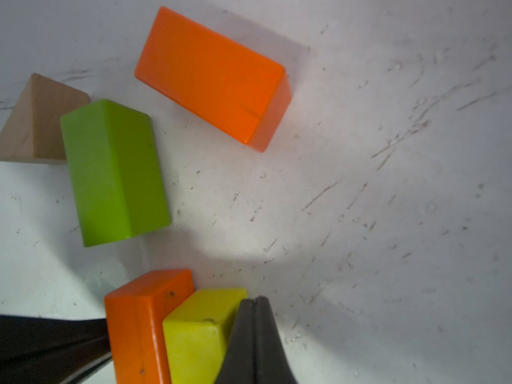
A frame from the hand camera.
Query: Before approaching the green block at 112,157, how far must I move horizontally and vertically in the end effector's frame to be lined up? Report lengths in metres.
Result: Left by 0.064 m, then up by 0.056 m
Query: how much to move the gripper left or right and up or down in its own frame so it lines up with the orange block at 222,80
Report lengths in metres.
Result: Left by 0.012 m, then up by 0.085 m
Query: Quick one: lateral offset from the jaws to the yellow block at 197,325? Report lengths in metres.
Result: Left by 0.022 m
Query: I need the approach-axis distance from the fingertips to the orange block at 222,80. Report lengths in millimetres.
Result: Approx. 28 mm
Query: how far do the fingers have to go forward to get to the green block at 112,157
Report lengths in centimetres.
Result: Approx. 2.9 cm
